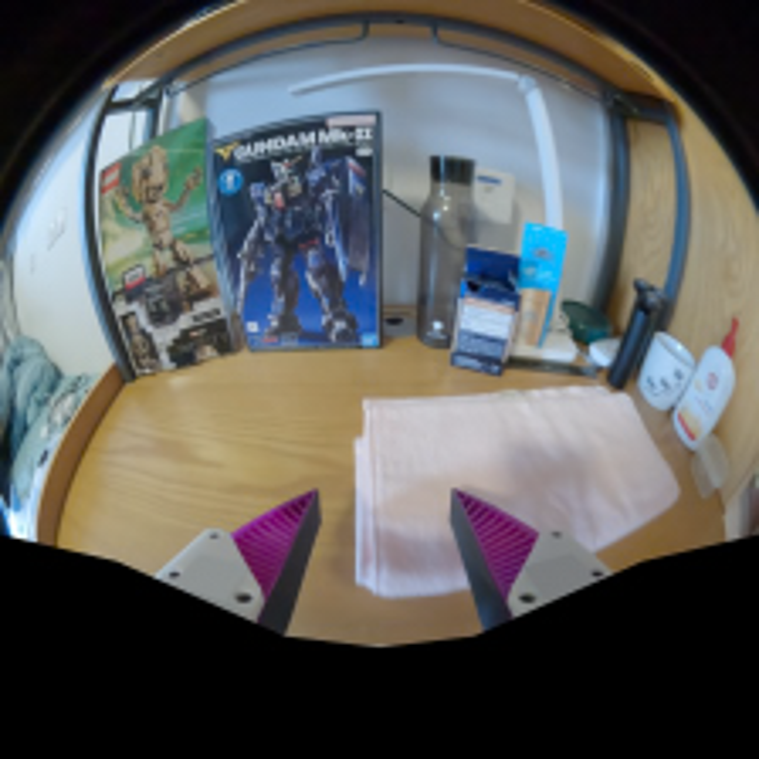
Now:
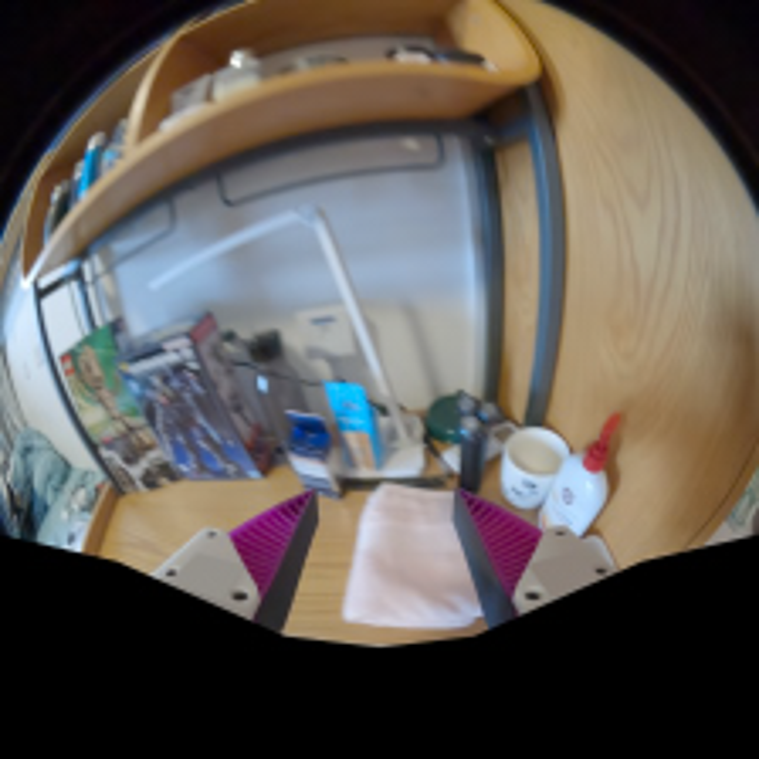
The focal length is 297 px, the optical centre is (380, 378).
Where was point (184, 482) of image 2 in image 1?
[241, 354]
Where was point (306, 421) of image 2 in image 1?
[493, 261]
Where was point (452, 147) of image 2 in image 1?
[592, 102]
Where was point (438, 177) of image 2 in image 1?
[583, 116]
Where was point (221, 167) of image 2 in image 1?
[439, 20]
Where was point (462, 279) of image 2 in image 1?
[593, 199]
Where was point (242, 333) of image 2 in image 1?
hidden
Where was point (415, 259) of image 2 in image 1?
[562, 165]
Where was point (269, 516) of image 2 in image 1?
on the gripper
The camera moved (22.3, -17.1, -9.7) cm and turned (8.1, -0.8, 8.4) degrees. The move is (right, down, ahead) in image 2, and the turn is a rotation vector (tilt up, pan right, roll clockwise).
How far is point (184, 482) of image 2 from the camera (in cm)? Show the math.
Same point in image 1: (241, 354)
Lens distortion: too large to triangulate
Depth ≈ 50.1 cm
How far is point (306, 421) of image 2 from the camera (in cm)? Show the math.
Same point in image 1: (493, 261)
Lens distortion: too large to triangulate
Depth ≈ 41.4 cm
